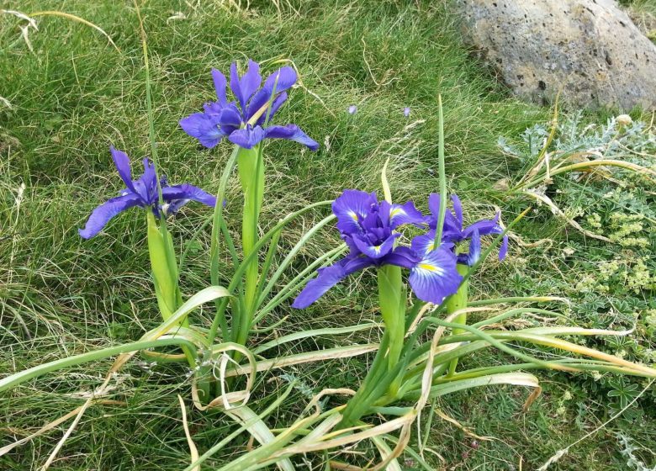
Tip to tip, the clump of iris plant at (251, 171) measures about 29.7 cm.
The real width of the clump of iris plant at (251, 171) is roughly 13.6 cm.
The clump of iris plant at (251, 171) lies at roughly 87.3 cm from the camera.
